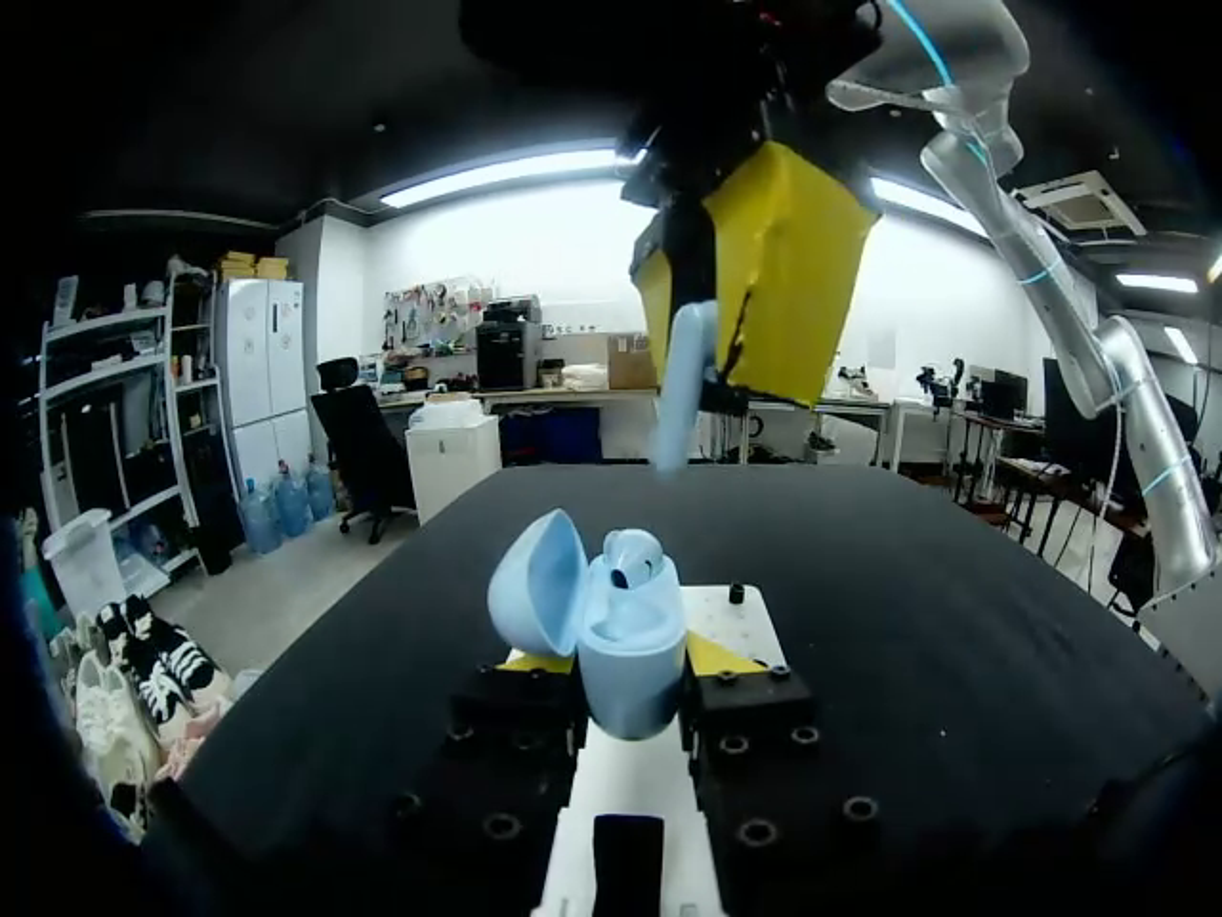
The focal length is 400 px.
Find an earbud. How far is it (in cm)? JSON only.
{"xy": [634, 554], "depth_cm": 10.2}
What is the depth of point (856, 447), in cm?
276.5
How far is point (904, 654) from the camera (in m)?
0.203
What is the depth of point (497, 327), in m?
2.410
